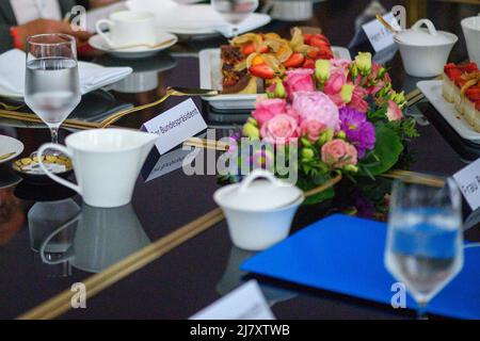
Determine whether the wine glass near x=425, y=237 is wider than 0.1 metres.
A) Yes
B) No
Answer:
B)
Which object has the greater depth, the gold cutlery near x=168, y=94 or the wine glass near x=425, y=237?
A) the wine glass
B) the gold cutlery
Answer:
B)
